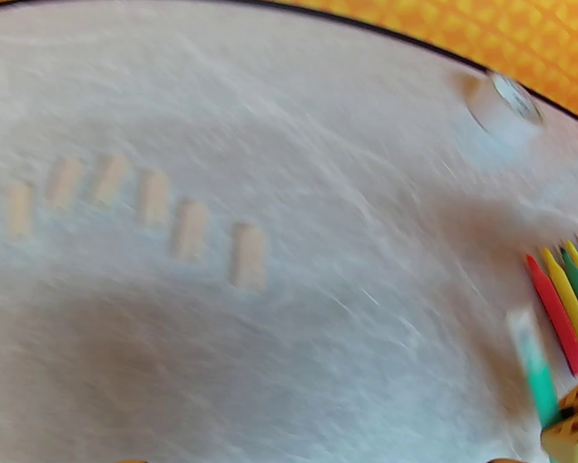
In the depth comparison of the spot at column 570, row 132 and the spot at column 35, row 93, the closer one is the spot at column 35, row 93.
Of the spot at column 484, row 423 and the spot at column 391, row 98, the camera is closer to the spot at column 484, row 423.
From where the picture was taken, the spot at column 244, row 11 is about 39.0 cm away.
